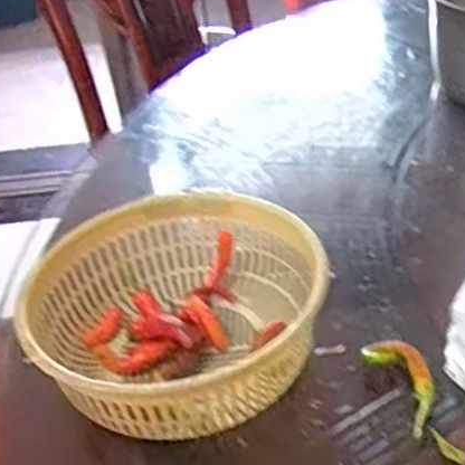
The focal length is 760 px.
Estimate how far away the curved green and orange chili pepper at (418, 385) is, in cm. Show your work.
Opposite edges: (363, 347), (422, 436)
Actual size ≈ 6.8 cm
Size in the image = √((422 - 363)² + (436 - 347)²) = 107 px
Distance from the camera = focal length · actual size / size in the image = 760 · 6.8 / 107 = 48.3 cm
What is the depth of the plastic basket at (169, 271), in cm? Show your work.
Opposite edges: (13, 299), (325, 299)
Actual size ≈ 20.9 cm
Size in the image = 325 - 13 = 312 px
Distance from the camera = focal length · actual size / size in the image = 760 · 20.9 / 312 = 50.9 cm
